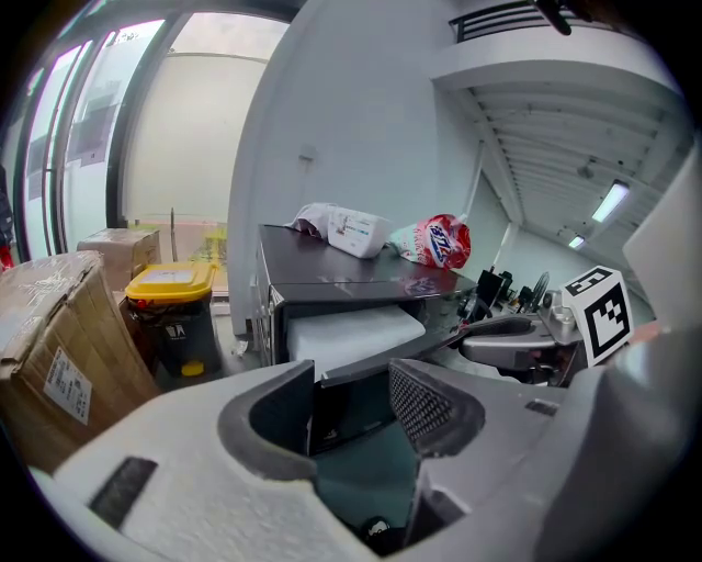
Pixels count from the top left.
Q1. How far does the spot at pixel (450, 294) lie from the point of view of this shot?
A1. 0.297 m or so.

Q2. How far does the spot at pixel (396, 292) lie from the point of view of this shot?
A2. 0.228 m or so.

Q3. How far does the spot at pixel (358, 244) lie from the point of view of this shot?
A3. 0.348 m or so.

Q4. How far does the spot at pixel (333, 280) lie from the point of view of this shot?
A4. 0.213 m or so.

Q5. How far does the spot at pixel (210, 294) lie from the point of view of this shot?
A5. 0.579 m or so.

